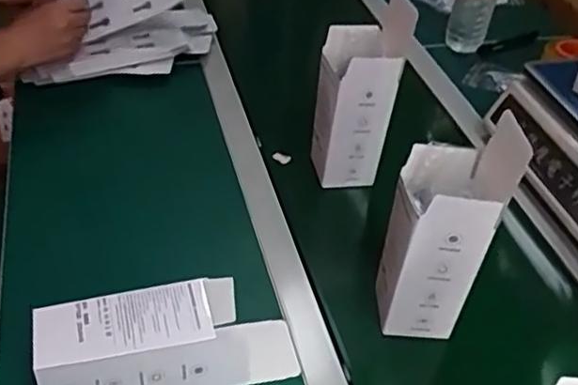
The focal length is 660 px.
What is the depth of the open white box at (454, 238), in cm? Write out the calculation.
Opposite edges: (508, 111), (404, 337)
True size ≈ 24.6 cm
Size in pixels = sqrt((508 - 404)^2 + (337 - 111)^2) = 249 px
Distance from the camera = focal length * true size / size in pixels = 660 * 24.6 / 249 = 65.2 cm
